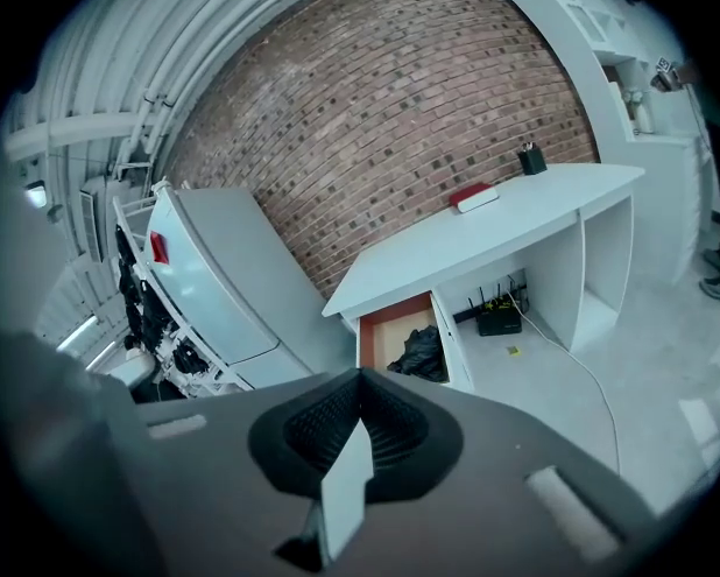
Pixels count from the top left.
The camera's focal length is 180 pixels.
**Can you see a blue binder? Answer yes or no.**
No.

**Guess how far the desk at pixel column 505, row 225 is from the lens. [inches]**
14.8

